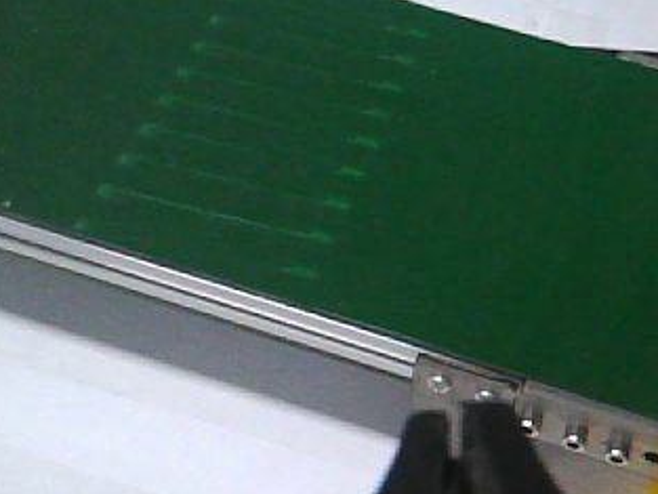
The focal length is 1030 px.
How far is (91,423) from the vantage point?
0.387m

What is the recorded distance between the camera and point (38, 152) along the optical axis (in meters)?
0.364

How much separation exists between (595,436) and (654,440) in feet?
0.059

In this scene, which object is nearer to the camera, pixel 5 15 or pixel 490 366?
pixel 490 366

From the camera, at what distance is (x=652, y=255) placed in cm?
34.1

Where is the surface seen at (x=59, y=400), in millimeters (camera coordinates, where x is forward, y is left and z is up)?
(391, 96, -55)

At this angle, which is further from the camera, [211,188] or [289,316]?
[211,188]

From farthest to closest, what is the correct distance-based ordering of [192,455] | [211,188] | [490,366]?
[192,455] > [211,188] > [490,366]

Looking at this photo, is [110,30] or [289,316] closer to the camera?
[289,316]

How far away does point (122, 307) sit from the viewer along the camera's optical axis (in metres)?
0.413

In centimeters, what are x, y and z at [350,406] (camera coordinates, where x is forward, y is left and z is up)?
(39.0, -0.8, -5.9)

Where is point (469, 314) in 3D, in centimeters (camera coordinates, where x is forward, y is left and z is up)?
(32.9, -4.5, -2.2)

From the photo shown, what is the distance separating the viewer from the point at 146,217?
0.349 m

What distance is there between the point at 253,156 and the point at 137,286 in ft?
0.193

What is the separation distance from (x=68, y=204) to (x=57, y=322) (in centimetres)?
7.3

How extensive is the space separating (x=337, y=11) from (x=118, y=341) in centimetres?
15.1

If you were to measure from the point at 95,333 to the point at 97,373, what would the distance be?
1.7 cm

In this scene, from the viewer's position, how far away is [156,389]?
39.4 centimetres

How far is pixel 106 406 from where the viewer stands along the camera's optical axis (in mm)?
390

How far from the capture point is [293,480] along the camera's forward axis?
374 millimetres

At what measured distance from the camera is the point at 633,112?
376mm

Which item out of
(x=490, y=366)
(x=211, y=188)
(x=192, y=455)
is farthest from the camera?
(x=192, y=455)

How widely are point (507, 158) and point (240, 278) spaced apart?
0.104m
